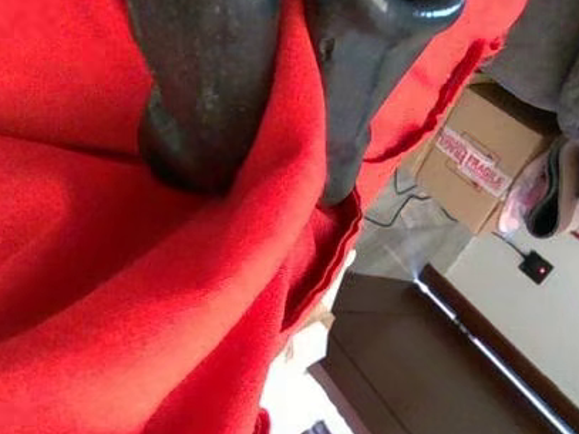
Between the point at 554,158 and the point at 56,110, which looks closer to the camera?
the point at 56,110

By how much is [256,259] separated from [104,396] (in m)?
0.02

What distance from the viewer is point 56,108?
0.301ft

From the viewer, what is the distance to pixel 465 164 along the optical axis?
43.63 inches

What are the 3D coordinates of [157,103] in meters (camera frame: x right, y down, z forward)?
(-0.016, -0.014, 0.068)

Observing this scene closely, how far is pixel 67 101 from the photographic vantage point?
0.09 m

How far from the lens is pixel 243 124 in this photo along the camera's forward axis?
0.205 feet

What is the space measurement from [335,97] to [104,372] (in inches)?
1.50

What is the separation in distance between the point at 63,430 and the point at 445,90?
10.2 cm

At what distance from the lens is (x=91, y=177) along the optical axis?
0.09 meters

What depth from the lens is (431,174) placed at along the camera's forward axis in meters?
1.18

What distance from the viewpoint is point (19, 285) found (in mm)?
72

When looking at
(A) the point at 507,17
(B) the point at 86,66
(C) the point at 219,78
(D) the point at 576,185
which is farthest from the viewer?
(D) the point at 576,185

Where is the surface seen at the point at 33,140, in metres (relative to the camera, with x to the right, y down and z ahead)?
(-0.044, -0.013, 0.092)

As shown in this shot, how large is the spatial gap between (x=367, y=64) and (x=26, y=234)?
61mm

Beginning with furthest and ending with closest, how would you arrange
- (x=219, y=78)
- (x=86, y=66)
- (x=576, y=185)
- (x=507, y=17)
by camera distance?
1. (x=576, y=185)
2. (x=507, y=17)
3. (x=86, y=66)
4. (x=219, y=78)

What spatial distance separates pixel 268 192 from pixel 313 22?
1.8 centimetres

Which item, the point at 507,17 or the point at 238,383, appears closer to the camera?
the point at 238,383

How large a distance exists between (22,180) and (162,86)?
0.133 ft

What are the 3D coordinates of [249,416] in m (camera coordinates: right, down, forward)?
(-0.005, 0.023, 0.066)

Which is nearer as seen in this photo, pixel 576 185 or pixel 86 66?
pixel 86 66

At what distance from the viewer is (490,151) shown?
3.496 feet

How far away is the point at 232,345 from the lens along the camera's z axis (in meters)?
0.07
